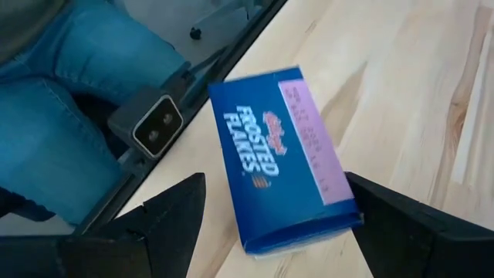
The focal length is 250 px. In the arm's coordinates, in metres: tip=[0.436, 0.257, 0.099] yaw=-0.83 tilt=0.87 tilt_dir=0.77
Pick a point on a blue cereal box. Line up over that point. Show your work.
Blue cereal box: pixel (282, 157)
Going straight down, the gripper lands at: (276, 181)
Error right in the picture ≈ 0.001 m
Error up in the picture ≈ 0.002 m
Picture right, in the arm's axes = (cos(yaw), sin(yaw)) = (cos(-0.83), sin(-0.83)) = (0.675, -0.738)
Picture up, in the arm's axes = (-sin(yaw), cos(yaw)) = (0.738, 0.675)
Move = error right * picture right + error up * picture up = 0.001 * (0.675, -0.738) + 0.002 * (0.738, 0.675) = (0.002, 0.001) m
New position = tip + move = (0.436, 0.257) + (0.002, 0.001) = (0.438, 0.258) m
Length of the move = sqrt(0.002^2 + 0.001^2) = 0.002 m
Lined up before the move (within 0.02 m)? 0.002 < 0.02, so yes
